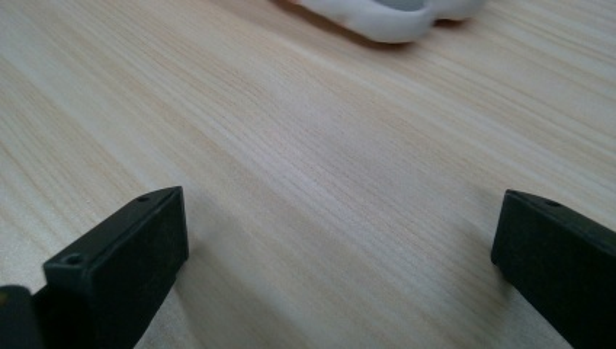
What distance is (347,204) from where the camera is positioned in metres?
0.106

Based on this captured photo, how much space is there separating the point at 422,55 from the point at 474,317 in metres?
0.104

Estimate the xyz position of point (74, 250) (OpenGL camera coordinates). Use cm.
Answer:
(-4.0, -1.3, -5.3)

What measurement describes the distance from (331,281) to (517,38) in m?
0.136

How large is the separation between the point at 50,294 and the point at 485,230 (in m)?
0.112

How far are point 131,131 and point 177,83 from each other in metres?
0.027

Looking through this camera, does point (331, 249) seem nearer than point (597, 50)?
Yes

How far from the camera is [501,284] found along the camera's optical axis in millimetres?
95

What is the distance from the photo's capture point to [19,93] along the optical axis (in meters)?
0.128

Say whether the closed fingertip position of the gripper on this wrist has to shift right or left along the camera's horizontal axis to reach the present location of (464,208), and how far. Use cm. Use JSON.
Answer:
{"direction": "right", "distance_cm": 4.4}

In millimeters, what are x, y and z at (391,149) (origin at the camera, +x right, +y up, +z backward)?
(31, 9, -116)

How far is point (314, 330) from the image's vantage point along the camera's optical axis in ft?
0.292

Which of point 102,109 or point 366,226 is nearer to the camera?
point 366,226

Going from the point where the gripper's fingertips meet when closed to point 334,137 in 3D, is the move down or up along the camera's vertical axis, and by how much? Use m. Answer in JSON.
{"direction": "up", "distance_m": 0.020}

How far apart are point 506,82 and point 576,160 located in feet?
0.131

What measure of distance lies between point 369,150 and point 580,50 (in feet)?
0.364

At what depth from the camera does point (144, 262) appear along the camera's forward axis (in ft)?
0.207

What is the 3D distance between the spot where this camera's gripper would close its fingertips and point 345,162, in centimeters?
1.2

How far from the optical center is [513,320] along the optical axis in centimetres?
9.0

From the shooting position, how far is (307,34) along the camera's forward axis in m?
0.142

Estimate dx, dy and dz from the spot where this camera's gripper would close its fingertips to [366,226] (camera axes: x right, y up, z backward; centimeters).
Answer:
(1.0, -1.0, 1.0)

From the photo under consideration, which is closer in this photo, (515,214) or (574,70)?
(515,214)

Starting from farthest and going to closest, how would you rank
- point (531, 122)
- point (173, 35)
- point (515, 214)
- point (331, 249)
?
point (173, 35)
point (531, 122)
point (331, 249)
point (515, 214)

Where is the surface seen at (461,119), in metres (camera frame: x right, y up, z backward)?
(0.059, 0.021, -0.122)

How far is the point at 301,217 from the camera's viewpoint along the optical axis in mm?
104

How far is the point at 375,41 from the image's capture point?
141 mm

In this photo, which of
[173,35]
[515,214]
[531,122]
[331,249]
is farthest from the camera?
[173,35]
